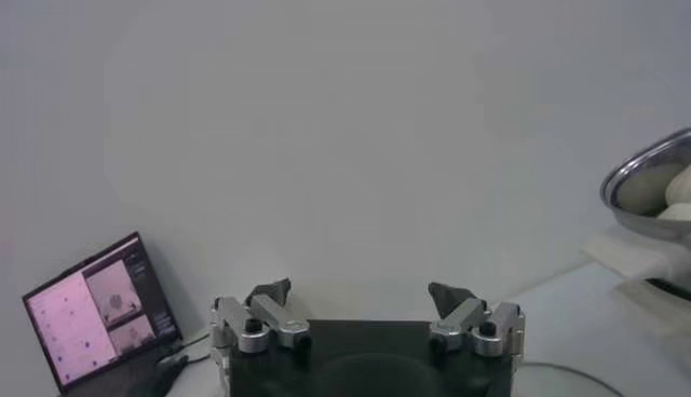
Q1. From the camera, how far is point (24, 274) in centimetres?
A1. Its depth is about 86.1 centimetres.

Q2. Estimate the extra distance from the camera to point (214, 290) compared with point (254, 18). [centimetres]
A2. That's about 12.5 centimetres.

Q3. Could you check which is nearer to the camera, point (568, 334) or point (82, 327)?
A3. point (568, 334)

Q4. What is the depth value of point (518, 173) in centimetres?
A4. The camera is 64.5 centimetres from point (518, 173).

